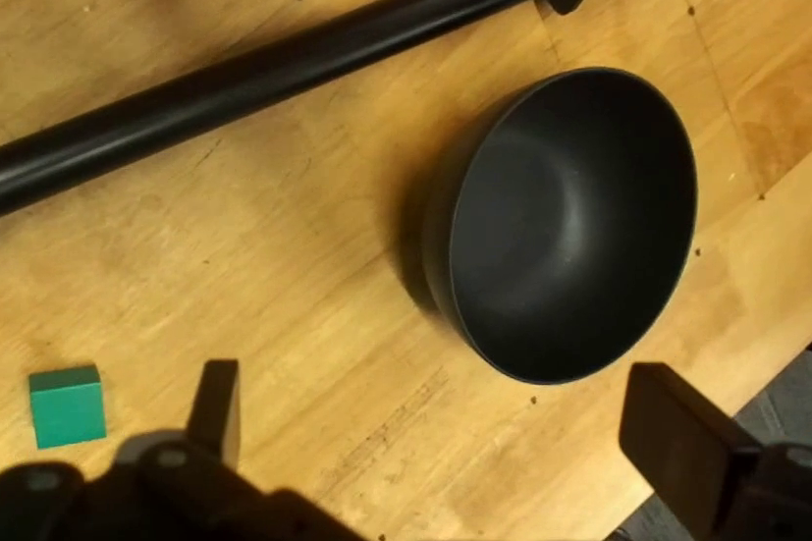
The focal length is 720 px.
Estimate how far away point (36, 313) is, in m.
0.36
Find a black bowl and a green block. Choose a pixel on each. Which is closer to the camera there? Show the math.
Black bowl: pixel (561, 211), depth ~ 44.6 cm
Green block: pixel (68, 405), depth ~ 35.7 cm
Comparison: 35.7 < 44.6
Closer: green block
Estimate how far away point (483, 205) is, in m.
0.43
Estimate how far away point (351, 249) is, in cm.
41.5
